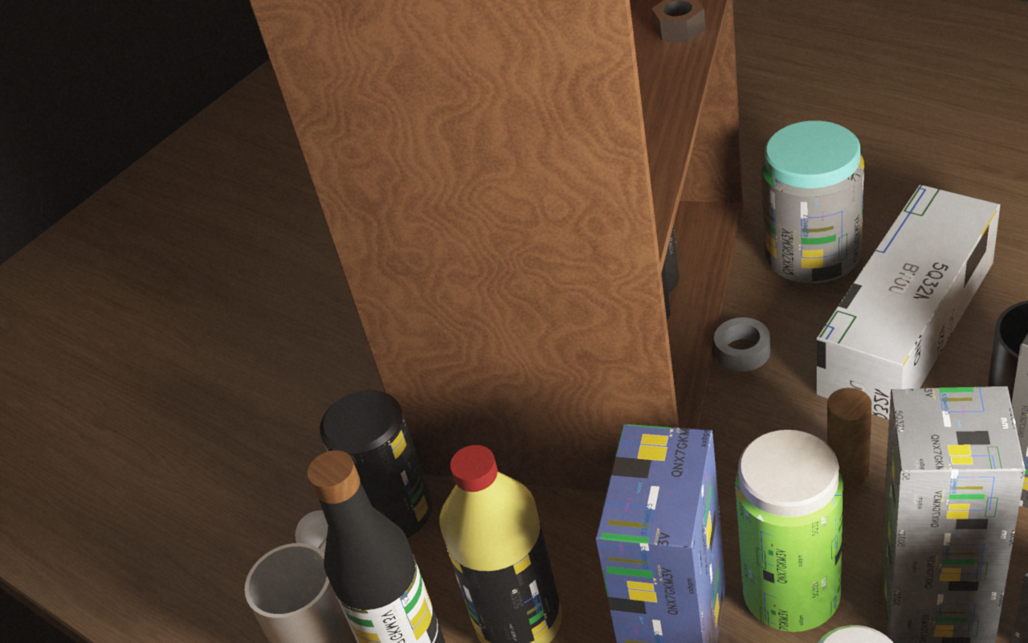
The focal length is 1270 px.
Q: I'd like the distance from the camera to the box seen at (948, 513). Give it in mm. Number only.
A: 798
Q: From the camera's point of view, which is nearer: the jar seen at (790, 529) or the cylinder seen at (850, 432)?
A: jar
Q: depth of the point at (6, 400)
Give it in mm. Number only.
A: 1260
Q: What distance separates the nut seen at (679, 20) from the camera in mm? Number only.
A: 1052
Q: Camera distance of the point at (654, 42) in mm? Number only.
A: 1072
